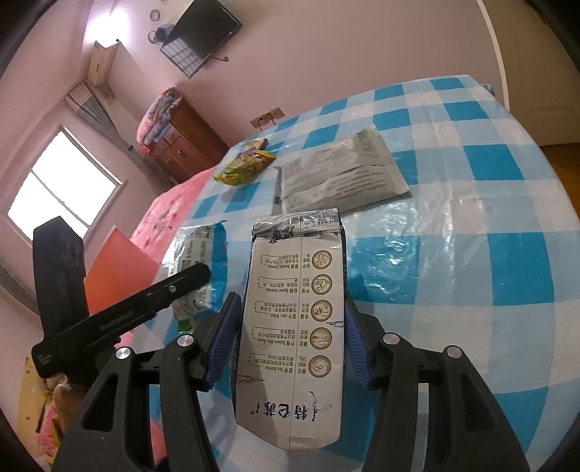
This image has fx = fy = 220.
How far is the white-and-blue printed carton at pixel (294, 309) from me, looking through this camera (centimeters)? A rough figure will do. 11 centimeters
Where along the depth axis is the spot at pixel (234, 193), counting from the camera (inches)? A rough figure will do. 15 inches
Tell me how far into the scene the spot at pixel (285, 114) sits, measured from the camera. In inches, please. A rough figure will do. 60 inches
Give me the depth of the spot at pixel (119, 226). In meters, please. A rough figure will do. 2.17 meters
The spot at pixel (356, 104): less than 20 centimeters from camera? No
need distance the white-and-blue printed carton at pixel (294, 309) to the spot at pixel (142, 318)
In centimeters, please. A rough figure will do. 10 centimeters
